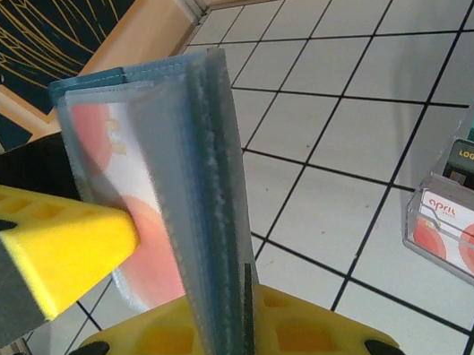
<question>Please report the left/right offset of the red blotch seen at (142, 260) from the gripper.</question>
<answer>1.3 inches to the left</answer>
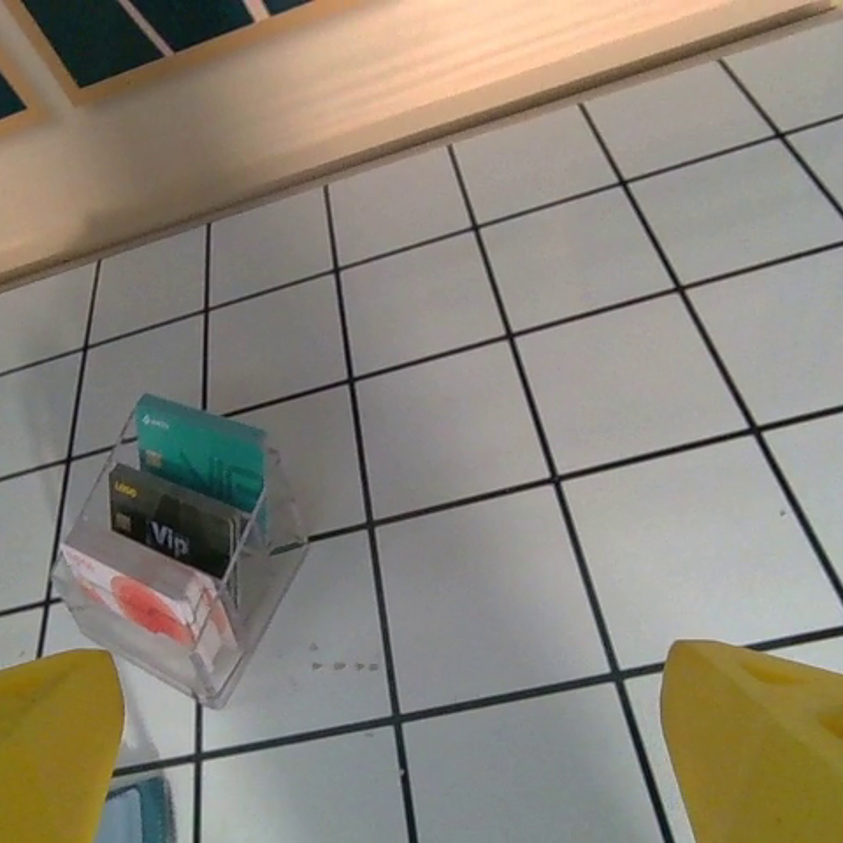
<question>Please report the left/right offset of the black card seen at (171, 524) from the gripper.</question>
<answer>4.1 inches to the left</answer>
